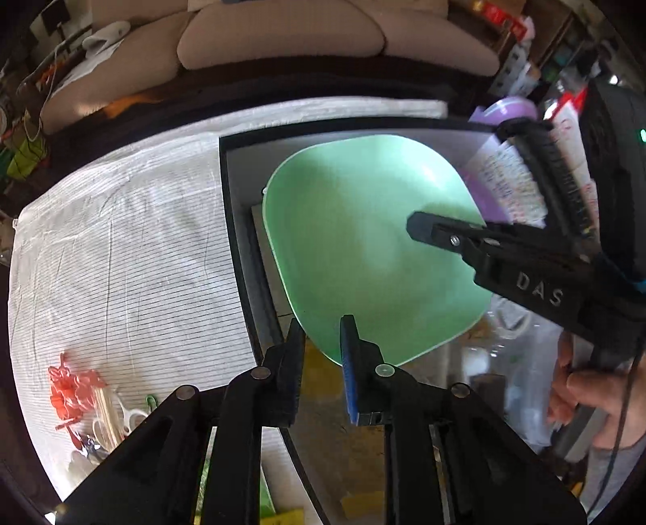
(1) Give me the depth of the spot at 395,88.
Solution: about 721 millimetres
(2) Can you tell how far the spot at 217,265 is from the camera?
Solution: about 233 millimetres
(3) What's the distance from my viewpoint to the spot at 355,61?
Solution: about 597 millimetres
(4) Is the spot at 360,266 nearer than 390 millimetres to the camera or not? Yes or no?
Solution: yes
